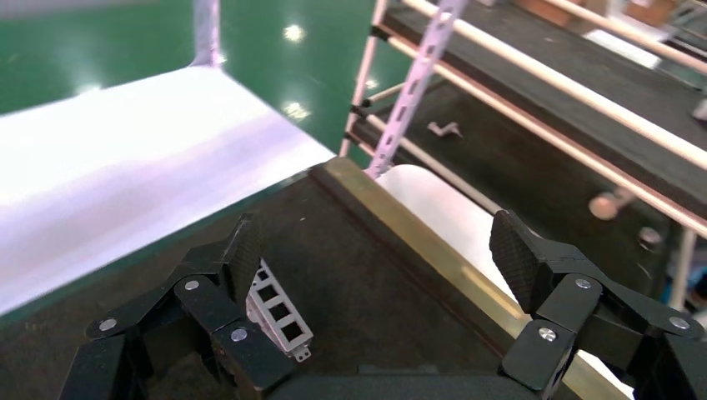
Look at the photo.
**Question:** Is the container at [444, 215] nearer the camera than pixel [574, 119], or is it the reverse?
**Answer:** It's the container at [444, 215].

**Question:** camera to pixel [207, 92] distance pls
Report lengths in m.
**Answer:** Looks like 0.731 m.

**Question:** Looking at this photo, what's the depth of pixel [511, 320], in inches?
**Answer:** I'd say 15.8 in.

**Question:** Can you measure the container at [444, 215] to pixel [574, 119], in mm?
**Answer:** Estimated: 485 mm.

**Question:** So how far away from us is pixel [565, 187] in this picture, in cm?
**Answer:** Its depth is about 124.8 cm.

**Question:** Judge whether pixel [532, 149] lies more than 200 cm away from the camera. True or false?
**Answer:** False

